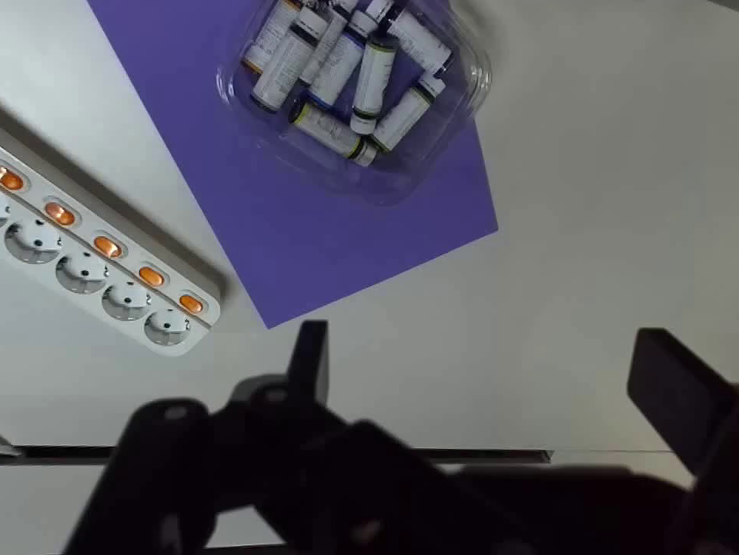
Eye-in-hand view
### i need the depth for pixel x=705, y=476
Looking through the camera, pixel x=705, y=476 is about 9 centimetres away.

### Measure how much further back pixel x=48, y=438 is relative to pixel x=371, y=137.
The front-to-back separation from pixel x=371, y=137 back to pixel x=48, y=438 is 10 centimetres.

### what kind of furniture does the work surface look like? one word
Table

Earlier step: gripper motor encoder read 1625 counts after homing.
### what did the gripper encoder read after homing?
1625 counts

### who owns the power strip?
Can't tell from the photo.

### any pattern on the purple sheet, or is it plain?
The purple sheet looks plain, with no visible pattern.

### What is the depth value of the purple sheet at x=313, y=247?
The purple sheet at x=313, y=247 is at a depth of 54 centimetres.

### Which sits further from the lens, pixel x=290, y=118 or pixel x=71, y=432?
Of pixel x=71, y=432 and pixel x=290, y=118, the one sitting further away is pixel x=71, y=432.

